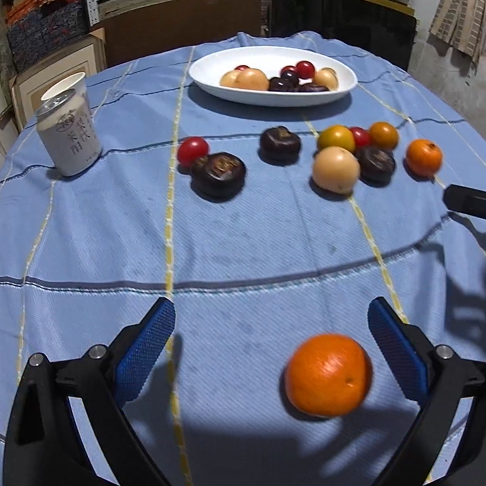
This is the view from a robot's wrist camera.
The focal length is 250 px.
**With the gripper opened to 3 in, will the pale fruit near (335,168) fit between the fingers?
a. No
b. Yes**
b.

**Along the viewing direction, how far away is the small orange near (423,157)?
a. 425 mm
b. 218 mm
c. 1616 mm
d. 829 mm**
b.

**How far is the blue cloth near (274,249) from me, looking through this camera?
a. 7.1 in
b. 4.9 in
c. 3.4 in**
a.

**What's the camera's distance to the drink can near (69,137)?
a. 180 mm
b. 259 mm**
a.

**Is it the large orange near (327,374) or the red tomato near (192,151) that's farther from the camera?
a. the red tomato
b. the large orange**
a.

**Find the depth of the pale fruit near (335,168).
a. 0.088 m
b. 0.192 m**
b.

